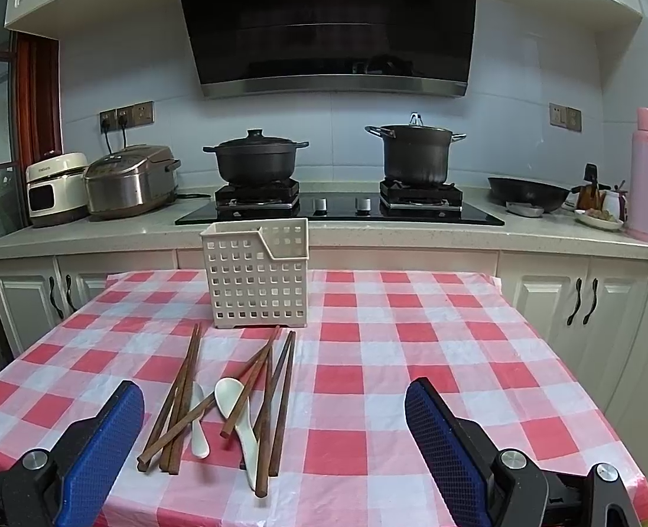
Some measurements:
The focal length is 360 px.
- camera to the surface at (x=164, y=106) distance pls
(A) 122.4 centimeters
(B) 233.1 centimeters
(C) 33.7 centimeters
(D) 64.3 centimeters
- A
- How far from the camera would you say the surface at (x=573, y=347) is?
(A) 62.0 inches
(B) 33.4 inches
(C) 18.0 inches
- B
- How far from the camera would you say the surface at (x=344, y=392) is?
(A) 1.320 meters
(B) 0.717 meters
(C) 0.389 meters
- C
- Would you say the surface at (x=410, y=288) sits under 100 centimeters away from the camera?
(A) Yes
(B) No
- A
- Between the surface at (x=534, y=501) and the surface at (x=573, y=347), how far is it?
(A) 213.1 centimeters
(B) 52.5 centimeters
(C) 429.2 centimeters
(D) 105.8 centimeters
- D
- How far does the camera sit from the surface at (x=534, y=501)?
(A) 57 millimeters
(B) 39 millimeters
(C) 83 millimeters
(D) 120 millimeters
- A
